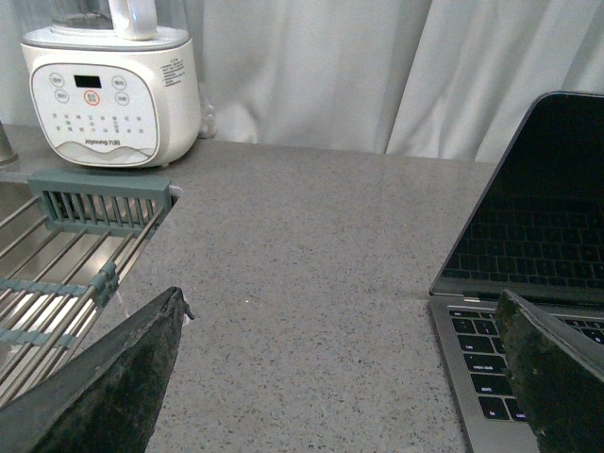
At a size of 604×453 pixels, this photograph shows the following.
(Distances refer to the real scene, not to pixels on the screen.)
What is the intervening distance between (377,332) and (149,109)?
392mm

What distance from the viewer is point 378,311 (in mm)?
348

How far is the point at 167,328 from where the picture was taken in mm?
87

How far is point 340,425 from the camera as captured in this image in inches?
10.15

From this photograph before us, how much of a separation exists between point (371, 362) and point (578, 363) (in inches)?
9.62

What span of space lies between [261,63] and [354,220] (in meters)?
0.339

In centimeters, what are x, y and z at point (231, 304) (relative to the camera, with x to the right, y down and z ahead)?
(-6.4, 6.7, 34.5)

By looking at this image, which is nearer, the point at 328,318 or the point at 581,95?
the point at 581,95

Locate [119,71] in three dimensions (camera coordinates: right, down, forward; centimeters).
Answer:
(-22.3, -19.5, 45.5)

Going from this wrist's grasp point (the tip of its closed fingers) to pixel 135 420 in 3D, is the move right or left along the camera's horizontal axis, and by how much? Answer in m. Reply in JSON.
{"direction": "left", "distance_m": 0.044}

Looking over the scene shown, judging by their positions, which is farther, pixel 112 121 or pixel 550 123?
pixel 112 121

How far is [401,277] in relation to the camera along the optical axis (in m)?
0.391

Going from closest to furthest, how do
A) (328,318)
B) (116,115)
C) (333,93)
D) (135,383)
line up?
1. (135,383)
2. (328,318)
3. (116,115)
4. (333,93)

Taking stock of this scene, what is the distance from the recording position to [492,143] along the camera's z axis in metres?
0.646

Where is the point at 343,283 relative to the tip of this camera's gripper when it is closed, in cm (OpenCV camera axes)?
(3.1, 3.4, 27.5)

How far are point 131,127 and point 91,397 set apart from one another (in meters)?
0.501

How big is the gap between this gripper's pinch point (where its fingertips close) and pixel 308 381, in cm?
20.6

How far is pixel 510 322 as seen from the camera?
0.298 ft

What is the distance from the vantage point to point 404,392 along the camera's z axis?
0.925ft

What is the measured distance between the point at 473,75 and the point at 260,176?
1.247 feet

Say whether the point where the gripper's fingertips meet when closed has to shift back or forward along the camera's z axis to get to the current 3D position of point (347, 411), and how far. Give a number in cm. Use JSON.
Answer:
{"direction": "forward", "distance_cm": 16.5}

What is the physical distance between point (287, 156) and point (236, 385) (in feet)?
1.399

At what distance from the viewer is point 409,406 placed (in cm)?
27.2

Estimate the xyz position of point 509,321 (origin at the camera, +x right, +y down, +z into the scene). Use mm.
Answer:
(51, 22, 91)

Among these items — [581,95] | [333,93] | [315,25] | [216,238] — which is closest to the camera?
[581,95]

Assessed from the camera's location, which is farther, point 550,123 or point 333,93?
point 333,93

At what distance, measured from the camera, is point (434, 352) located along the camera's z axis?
12.36 inches
